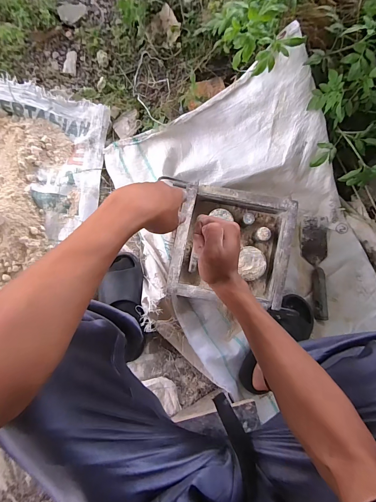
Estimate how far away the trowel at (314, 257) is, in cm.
75.0
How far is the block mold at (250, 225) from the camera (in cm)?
64.1
